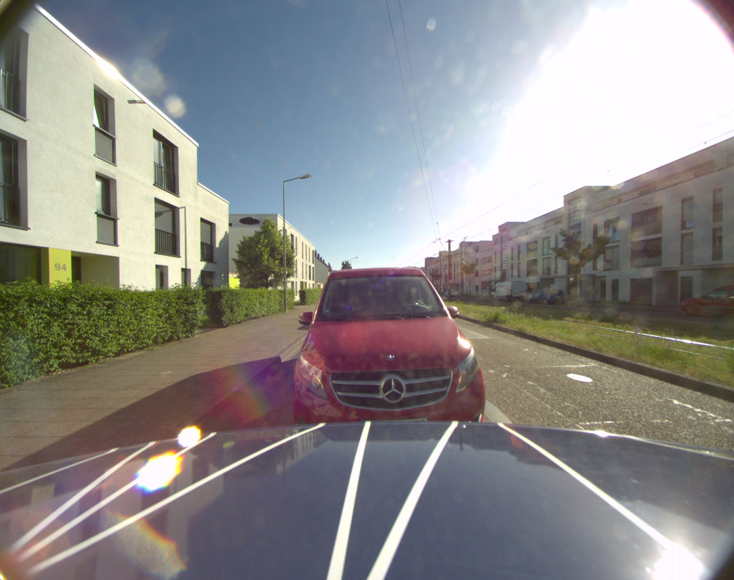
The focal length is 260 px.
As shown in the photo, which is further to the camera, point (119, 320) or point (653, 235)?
point (653, 235)

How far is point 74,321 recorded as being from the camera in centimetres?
457

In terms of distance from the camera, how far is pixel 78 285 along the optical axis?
29.8ft

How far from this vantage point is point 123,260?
30.8ft

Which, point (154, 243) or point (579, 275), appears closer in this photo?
point (154, 243)

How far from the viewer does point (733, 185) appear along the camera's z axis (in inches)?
700

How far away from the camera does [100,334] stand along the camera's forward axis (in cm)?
502

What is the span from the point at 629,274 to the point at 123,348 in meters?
36.0

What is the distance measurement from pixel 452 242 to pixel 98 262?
29.4m

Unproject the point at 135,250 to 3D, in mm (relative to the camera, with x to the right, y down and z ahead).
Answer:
(-8980, -1645, 9948)

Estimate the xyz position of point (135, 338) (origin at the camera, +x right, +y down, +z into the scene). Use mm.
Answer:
(-5295, 1027, 5852)

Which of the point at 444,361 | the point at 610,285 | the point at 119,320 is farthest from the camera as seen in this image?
the point at 610,285

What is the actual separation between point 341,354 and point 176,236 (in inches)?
532

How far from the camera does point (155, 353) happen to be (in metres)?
6.34

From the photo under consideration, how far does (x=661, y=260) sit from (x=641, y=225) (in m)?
4.49

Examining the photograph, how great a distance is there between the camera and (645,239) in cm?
2330

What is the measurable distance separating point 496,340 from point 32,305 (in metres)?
9.90

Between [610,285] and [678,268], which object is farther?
[610,285]

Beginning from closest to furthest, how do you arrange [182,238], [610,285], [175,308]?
[175,308], [182,238], [610,285]

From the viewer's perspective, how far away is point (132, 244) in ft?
32.1

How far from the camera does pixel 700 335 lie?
8.64 meters

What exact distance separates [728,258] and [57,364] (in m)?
33.5

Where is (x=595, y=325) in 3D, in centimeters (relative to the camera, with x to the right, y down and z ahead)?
(927, 132, 1055)
